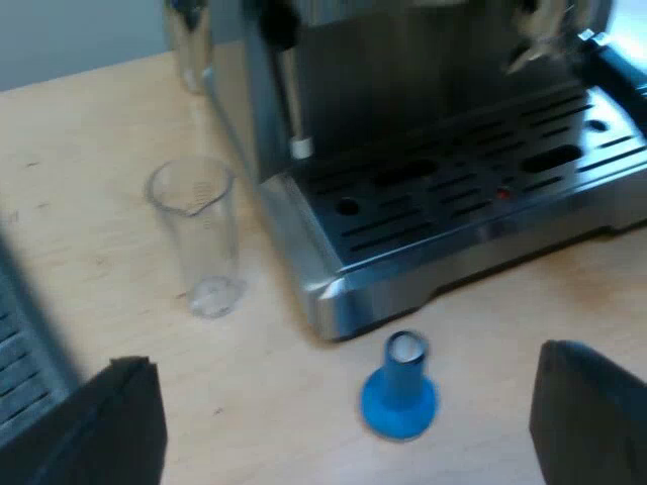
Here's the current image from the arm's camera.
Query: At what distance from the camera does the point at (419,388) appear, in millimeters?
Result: Its depth is about 372 mm.
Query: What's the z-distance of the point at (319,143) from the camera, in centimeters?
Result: The camera is 47.3 cm from the point at (319,143).
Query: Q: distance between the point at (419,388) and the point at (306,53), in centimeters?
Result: That's roughly 23.4 cm.
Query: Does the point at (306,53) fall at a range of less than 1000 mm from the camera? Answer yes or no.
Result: yes
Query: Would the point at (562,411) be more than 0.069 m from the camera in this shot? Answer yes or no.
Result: yes
